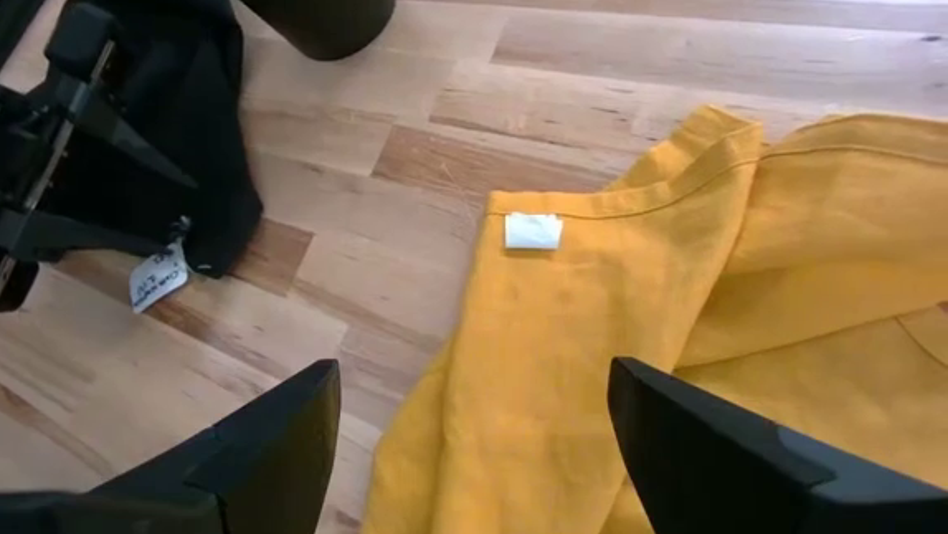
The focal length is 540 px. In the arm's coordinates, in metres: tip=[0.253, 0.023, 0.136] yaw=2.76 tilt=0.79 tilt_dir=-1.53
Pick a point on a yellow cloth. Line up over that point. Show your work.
Yellow cloth: pixel (744, 270)
Spot straight below the gripper: (573, 431)
Offset right in the image: about 0.075 m
Offset up in the image: about 0.061 m
Image right, in the arm's axes = (cos(yaw), sin(yaw)) = (cos(2.76), sin(2.76)) = (-0.928, 0.372)
Image up, in the arm's axes = (-sin(yaw), cos(yaw)) = (-0.372, -0.928)
Move = offset right * image right + offset up * image up = 0.075 * (-0.928, 0.372) + 0.061 * (-0.372, -0.928) = (-0.092, -0.029) m
New position = tip + move = (0.253, 0.023) + (-0.092, -0.029) = (0.161, -0.006) m
Length of the move = sqrt((-0.092)^2 + (-0.029)^2) = 0.096 m
Lined up before the move (within 0.02 m)? 0.096 >= 0.02, so no
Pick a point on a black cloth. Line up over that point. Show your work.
Black cloth: pixel (179, 95)
Spot straight below the gripper: (573, 431)
Offset right in the image: about -0.264 m
Offset up in the image: about 0.250 m
Image right, in the arm's axes = (cos(yaw), sin(yaw)) = (cos(2.76), sin(2.76)) = (-0.928, 0.372)
Image up, in the arm's axes = (-sin(yaw), cos(yaw)) = (-0.372, -0.928)
Move = offset right * image right + offset up * image up = -0.264 * (-0.928, 0.372) + 0.250 * (-0.372, -0.928) = (0.152, -0.330) m
New position = tip + move = (0.253, 0.023) + (0.152, -0.330) = (0.405, -0.307) m
Length of the move = sqrt(0.152^2 + (-0.330)^2) = 0.363 m
Lined up before the move (within 0.02 m)? 0.363 >= 0.02, so no
